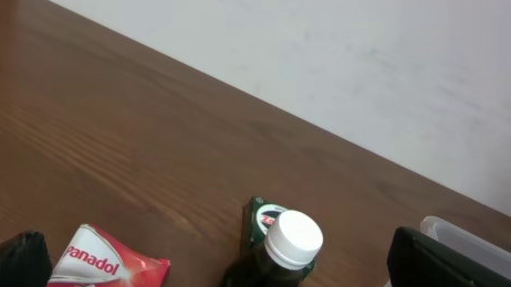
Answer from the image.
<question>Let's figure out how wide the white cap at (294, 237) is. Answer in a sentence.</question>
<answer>To grasp the white cap at (294, 237), the gripper must open about 1.2 inches.</answer>
